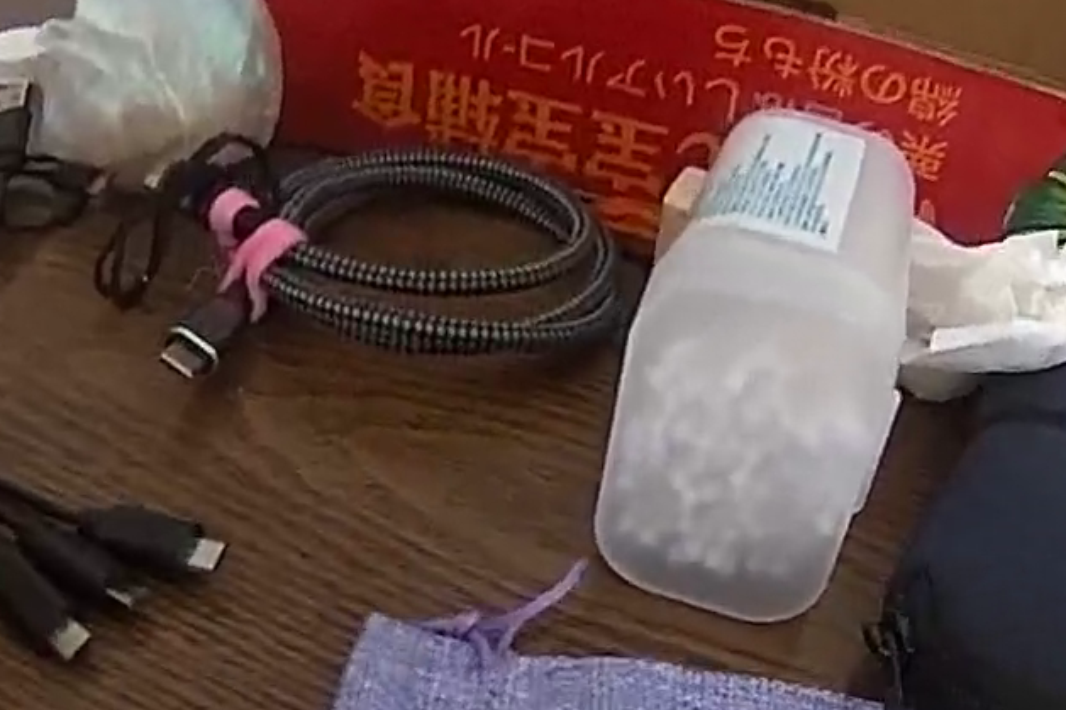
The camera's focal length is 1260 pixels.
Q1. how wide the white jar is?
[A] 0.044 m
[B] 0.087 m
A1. [A]

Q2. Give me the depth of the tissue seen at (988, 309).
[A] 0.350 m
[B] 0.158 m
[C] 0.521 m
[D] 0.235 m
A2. [D]

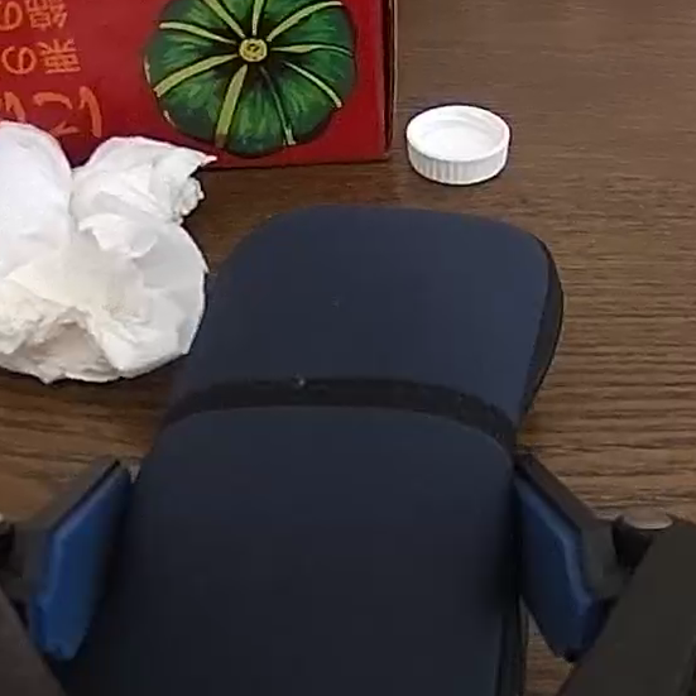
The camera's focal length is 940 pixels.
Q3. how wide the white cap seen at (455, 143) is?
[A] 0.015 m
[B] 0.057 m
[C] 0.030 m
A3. [C]

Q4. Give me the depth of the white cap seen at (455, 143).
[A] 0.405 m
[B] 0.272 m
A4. [B]

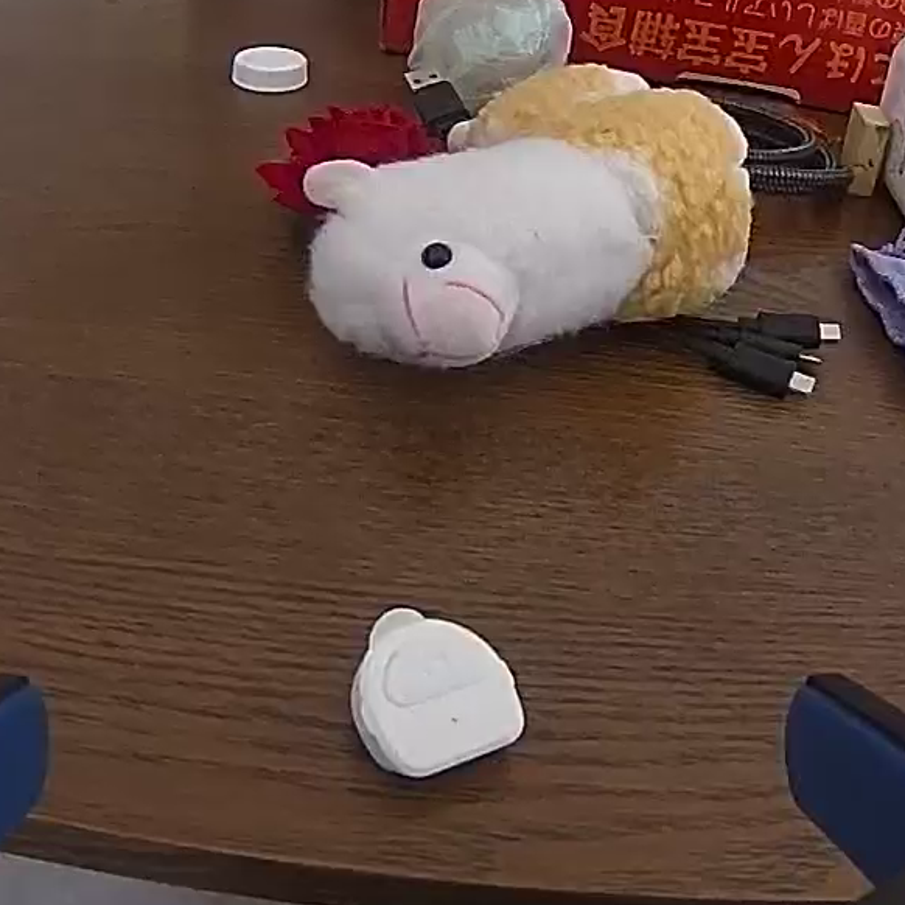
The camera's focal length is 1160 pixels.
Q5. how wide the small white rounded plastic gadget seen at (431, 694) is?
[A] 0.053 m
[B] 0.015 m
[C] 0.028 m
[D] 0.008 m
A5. [C]

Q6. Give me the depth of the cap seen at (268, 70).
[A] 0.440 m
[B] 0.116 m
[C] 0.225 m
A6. [A]

